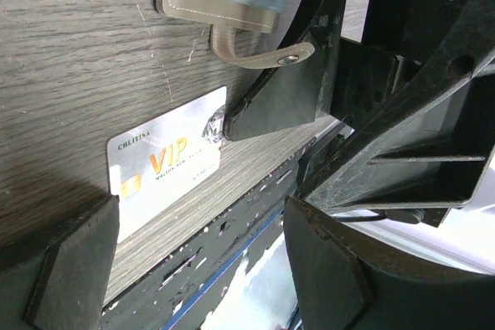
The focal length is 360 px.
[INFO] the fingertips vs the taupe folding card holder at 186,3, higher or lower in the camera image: lower
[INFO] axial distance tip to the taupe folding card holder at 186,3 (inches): 2.0
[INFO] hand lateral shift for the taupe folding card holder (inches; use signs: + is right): -0.2
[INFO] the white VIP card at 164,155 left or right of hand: left
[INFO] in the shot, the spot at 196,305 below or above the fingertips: below
